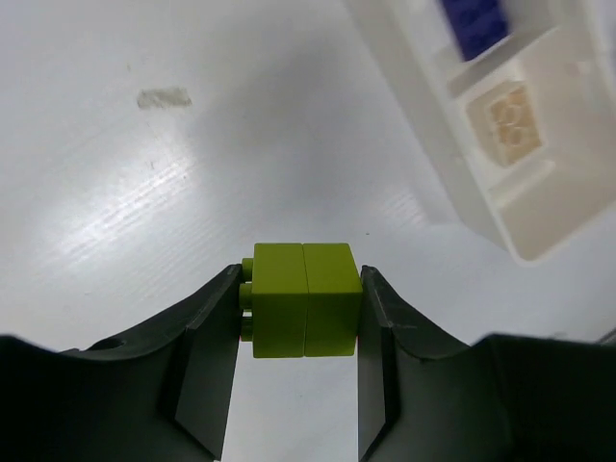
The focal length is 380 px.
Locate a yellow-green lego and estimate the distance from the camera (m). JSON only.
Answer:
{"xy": [303, 299], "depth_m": 0.129}

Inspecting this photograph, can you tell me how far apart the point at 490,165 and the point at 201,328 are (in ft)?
0.84

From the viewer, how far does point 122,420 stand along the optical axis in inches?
2.36

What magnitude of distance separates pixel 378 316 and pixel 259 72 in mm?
186

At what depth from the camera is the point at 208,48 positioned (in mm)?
219

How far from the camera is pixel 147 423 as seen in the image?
6.7 cm

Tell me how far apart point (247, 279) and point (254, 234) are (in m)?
0.12

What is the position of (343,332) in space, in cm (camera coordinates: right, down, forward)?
(1.3, 3.6, 13.7)

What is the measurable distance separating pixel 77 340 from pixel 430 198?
26.7cm

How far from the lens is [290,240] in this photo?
0.870ft

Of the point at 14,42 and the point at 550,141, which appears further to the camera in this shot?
the point at 550,141

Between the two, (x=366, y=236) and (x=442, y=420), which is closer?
(x=442, y=420)

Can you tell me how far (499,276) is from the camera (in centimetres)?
31.2

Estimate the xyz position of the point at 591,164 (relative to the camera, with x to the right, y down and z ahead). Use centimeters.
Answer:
(19.4, -4.8, 25.6)

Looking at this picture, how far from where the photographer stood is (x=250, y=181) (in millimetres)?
247

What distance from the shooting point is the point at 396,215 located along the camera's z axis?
0.28m

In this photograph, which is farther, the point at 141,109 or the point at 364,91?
the point at 364,91

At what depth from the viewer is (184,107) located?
226 mm
